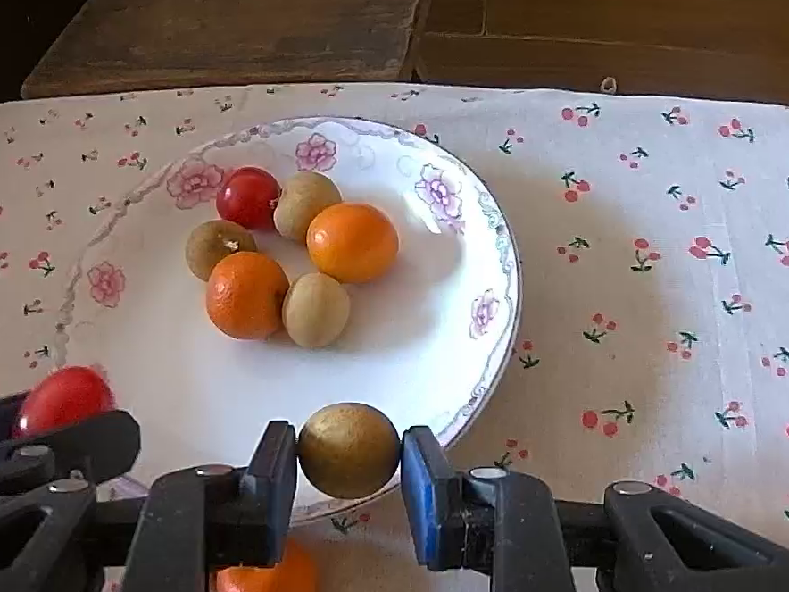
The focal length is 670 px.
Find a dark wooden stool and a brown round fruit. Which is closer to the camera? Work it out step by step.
Dark wooden stool: pixel (250, 14), depth ≈ 41.8 cm
Brown round fruit: pixel (348, 450), depth ≈ 13.6 cm
Comparison: 13.6 < 41.8
Answer: brown round fruit
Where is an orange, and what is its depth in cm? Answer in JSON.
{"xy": [267, 585], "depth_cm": 19.6}
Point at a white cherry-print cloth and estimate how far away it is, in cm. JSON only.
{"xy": [696, 291], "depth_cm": 24.7}
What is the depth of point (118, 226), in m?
0.289
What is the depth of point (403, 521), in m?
0.221
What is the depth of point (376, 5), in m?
0.400
